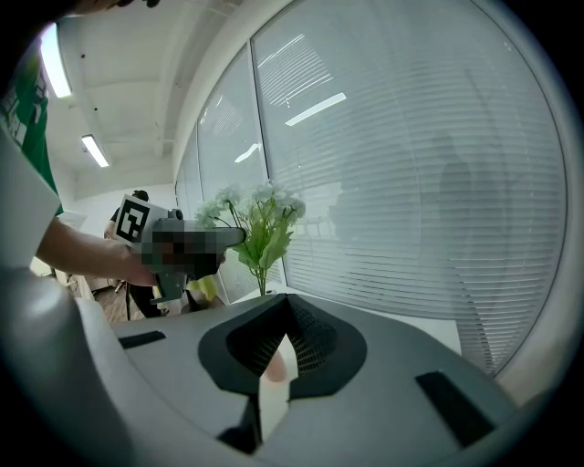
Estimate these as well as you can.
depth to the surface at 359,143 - 0.343 metres
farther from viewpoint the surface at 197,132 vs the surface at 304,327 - the surface at 197,132
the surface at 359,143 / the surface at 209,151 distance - 1.241 metres
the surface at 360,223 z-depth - 0.396 metres
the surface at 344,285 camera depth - 0.470 metres
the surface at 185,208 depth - 2.290 metres
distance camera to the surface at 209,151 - 1.037 metres
